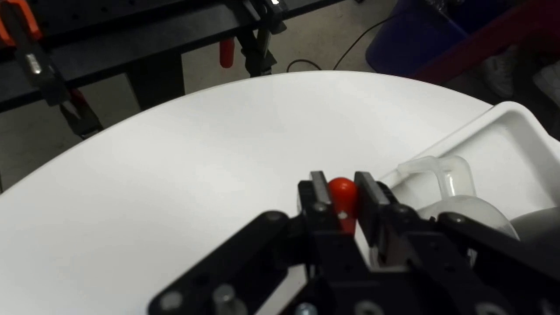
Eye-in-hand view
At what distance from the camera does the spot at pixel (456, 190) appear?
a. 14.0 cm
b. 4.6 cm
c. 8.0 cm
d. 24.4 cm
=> d.
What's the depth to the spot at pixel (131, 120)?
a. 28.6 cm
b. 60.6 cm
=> a.
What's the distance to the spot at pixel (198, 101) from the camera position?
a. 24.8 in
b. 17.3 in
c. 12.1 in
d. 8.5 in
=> c.
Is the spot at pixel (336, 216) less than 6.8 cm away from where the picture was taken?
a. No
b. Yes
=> a.
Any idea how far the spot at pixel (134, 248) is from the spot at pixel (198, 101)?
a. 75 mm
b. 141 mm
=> b.
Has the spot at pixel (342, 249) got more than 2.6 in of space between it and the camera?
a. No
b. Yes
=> b.
